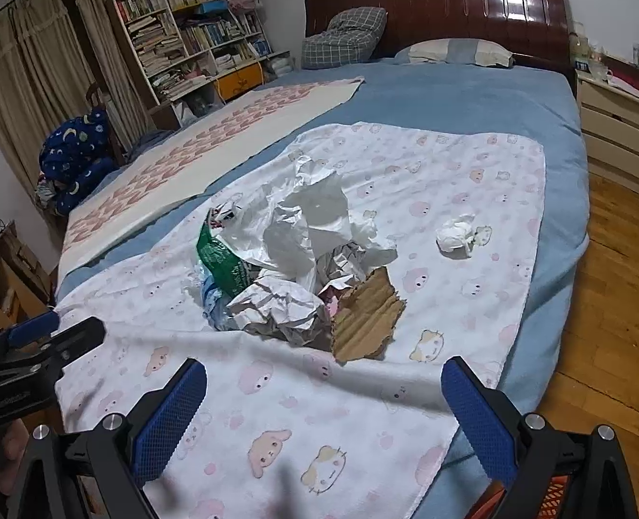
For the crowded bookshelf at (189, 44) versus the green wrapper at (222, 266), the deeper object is the crowded bookshelf.
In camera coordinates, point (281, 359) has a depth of 229mm.
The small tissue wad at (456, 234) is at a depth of 274mm.
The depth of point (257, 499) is 148mm.
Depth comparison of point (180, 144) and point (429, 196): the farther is point (180, 144).
